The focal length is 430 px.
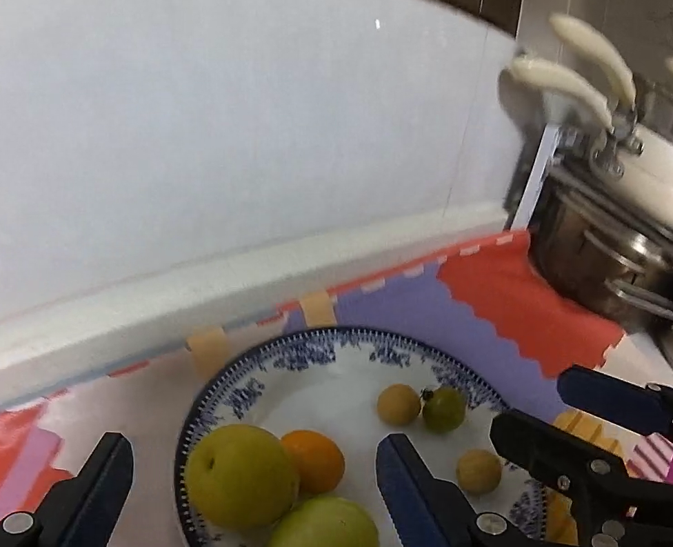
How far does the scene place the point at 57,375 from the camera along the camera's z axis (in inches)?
7.87

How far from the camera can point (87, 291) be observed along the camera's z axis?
0.210 m

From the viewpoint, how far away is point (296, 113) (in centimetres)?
24.3

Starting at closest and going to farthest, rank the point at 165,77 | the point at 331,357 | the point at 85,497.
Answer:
the point at 85,497 → the point at 165,77 → the point at 331,357

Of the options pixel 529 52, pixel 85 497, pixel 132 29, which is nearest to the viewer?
pixel 85 497

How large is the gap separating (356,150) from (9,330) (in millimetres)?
250

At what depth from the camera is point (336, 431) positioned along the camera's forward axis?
0.775ft

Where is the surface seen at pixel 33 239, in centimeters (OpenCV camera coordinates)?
(-14.8, -2.2, 17.2)

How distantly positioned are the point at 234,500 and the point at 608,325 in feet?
1.378

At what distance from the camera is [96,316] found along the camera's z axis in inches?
8.39

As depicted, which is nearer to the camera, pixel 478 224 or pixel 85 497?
pixel 85 497

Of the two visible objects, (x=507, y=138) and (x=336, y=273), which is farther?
(x=507, y=138)

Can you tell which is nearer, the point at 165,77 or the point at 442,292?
the point at 165,77

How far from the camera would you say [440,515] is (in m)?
0.077

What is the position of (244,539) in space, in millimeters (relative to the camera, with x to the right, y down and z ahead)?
(-38, 122, 164)

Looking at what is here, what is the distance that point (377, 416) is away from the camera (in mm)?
251

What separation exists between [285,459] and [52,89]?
0.195m

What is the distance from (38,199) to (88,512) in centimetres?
15.9

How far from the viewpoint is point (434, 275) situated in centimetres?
39.0

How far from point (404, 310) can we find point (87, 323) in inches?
9.18

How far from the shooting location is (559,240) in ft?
1.415

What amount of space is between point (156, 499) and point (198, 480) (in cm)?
4.7

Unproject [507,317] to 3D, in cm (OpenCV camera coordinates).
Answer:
(16.4, 3.7, 37.8)
